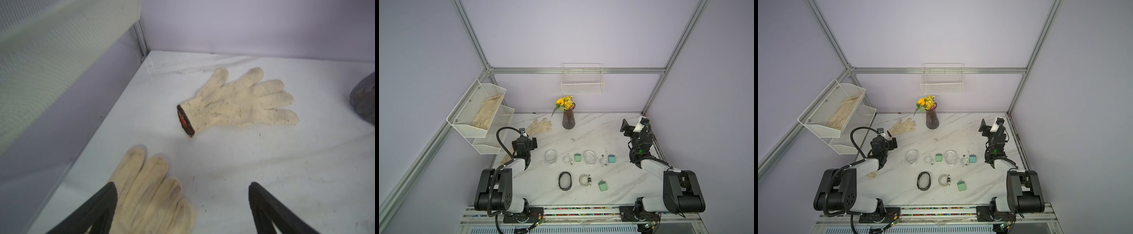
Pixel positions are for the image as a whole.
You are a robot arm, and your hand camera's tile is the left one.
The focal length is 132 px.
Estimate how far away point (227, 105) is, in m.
0.251
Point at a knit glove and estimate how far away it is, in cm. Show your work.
Pixel: (239, 101)
Opposite edges: (177, 105), (288, 92)
Apparent span = √((288 − 177)² + (105 − 92)²) = 112 px
Actual span ≈ 21.7 cm
Depth = focal length × actual span ÷ apparent span = 132 × 21.7 ÷ 112 = 25.6 cm
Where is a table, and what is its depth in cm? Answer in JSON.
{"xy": [263, 162], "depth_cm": 19.7}
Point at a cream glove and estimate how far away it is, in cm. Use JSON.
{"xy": [149, 192], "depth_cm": 18.3}
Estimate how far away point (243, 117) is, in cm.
23.6
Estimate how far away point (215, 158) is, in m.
0.207
